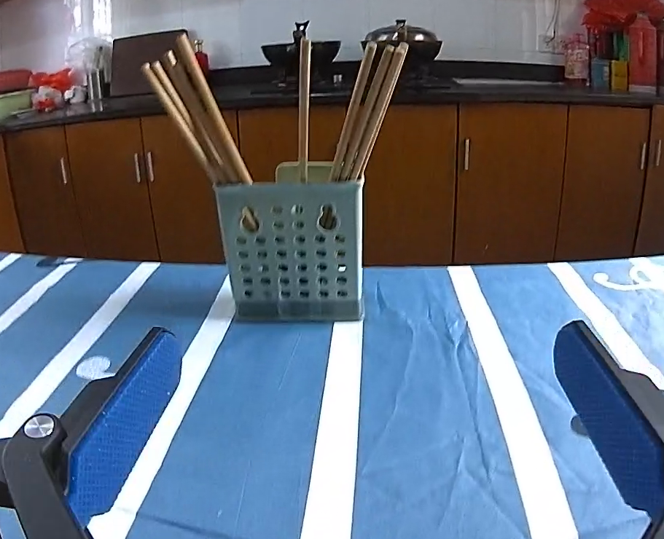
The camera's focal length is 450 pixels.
Between the point at (208, 462) and the point at (352, 151), the one that comes first in depth is the point at (208, 462).
Between the point at (657, 355) and the point at (159, 391), the one that comes first in depth is the point at (159, 391).
Between the point at (447, 127) and the point at (280, 79), the one that comes first in depth is the point at (447, 127).
The range from the camera to the point at (22, 175) is 164.1 cm.
The vector from the point at (352, 151) to the point at (208, 462) has a length of 26.5 cm.
